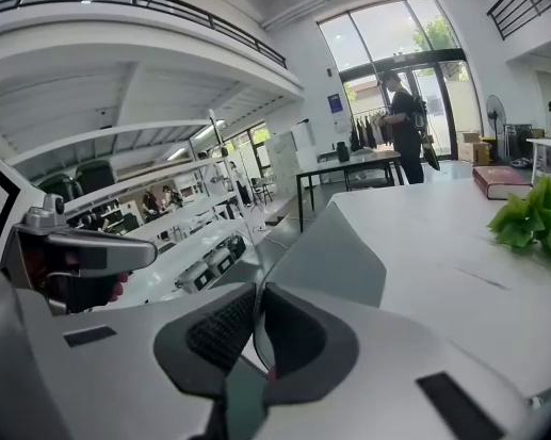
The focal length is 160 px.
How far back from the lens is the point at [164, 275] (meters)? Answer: 1.20 meters.
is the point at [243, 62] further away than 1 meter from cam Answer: Yes.
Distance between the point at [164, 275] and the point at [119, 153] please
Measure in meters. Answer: 1.37 meters.
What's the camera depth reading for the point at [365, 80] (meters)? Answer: 2.95 meters.
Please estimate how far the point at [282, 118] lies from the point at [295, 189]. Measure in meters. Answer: 2.13 meters.
